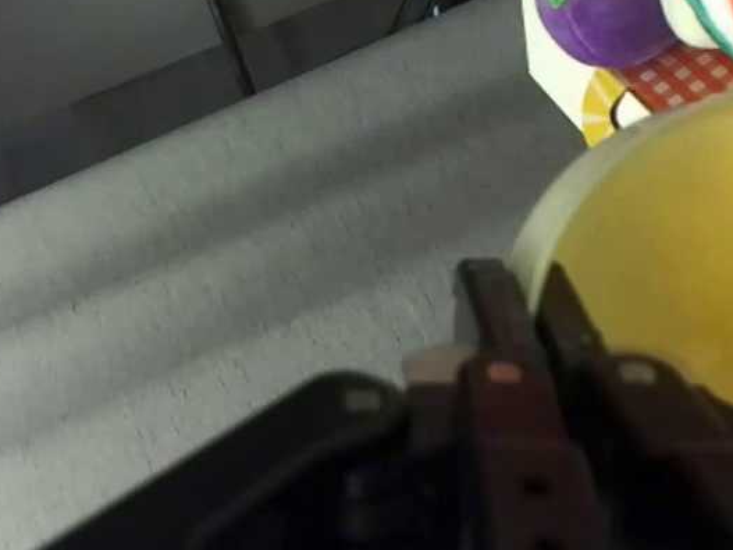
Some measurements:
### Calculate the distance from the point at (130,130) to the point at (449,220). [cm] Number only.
200.5

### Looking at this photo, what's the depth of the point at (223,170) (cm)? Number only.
182.8

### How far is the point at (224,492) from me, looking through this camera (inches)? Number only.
4.1

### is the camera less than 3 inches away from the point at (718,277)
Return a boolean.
False

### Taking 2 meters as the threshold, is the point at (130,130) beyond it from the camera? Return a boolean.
True

